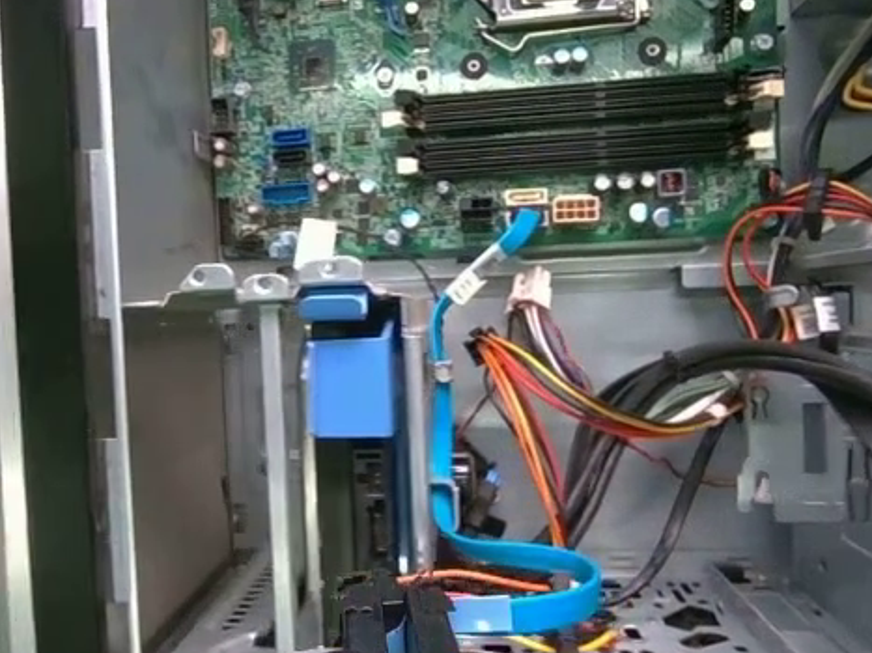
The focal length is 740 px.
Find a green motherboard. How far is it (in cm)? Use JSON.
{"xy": [449, 53], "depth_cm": 33.0}
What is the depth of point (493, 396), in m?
0.346
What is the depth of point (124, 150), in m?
0.265
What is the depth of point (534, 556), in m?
0.225
